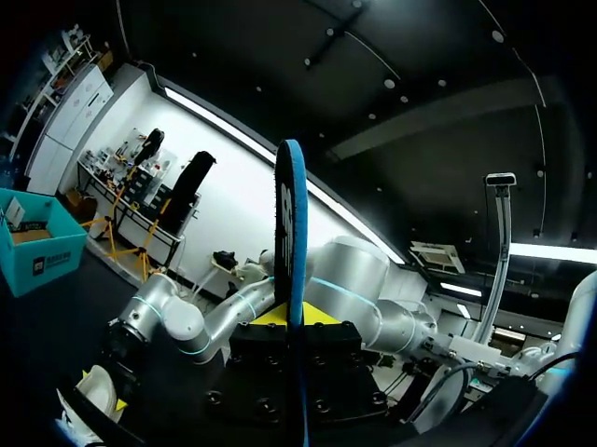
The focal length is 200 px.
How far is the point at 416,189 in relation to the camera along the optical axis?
110.25 inches

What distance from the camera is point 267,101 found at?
9.248ft

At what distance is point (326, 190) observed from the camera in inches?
130.34

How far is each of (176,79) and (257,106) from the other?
5.250 feet

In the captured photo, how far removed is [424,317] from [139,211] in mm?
3007

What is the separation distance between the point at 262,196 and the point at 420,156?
2532mm

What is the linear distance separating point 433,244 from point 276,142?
124.73 inches

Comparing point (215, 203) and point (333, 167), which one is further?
point (333, 167)

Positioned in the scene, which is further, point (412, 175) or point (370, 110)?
point (412, 175)

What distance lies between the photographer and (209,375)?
0.463 metres

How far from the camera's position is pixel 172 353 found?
450 millimetres

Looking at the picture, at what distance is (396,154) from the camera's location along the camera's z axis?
2.441 m

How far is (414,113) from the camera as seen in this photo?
1.383 metres

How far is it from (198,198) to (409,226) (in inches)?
166.73

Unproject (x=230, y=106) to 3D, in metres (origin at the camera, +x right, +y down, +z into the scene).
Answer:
(-1.047, -1.943, 2.577)

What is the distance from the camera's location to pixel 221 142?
2945 millimetres

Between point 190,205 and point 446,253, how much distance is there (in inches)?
161.66

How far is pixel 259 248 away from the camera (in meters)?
3.182

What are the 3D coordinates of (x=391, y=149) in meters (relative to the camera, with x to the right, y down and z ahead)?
(1.358, -1.138, 2.437)

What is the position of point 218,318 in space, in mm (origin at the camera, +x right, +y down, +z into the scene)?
(-207, 240, 455)

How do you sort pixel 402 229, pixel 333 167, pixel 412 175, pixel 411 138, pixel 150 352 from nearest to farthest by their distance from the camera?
1. pixel 150 352
2. pixel 411 138
3. pixel 412 175
4. pixel 333 167
5. pixel 402 229

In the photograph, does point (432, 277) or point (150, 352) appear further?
point (432, 277)

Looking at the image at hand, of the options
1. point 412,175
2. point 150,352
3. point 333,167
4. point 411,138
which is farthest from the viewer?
point 333,167
